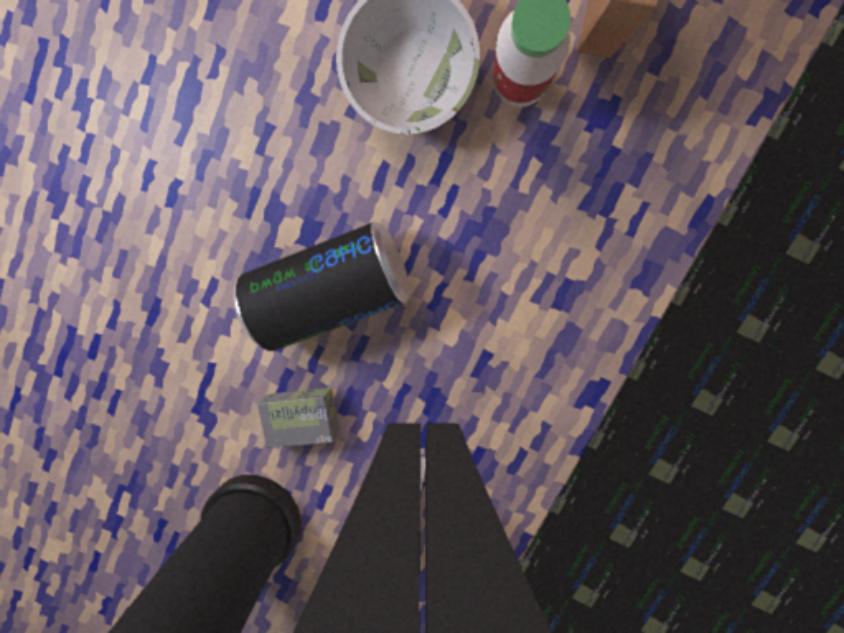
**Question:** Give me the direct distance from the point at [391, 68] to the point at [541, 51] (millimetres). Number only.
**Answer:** 158

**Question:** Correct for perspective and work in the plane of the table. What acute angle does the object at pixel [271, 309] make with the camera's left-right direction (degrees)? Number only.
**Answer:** 21

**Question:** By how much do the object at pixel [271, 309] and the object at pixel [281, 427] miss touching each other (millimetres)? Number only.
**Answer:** 47

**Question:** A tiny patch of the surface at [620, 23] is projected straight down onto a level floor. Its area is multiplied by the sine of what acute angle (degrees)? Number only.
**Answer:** 0

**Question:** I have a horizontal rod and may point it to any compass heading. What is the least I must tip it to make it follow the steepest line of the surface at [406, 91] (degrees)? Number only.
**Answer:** 0

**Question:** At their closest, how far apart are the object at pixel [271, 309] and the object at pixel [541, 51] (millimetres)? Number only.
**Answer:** 128

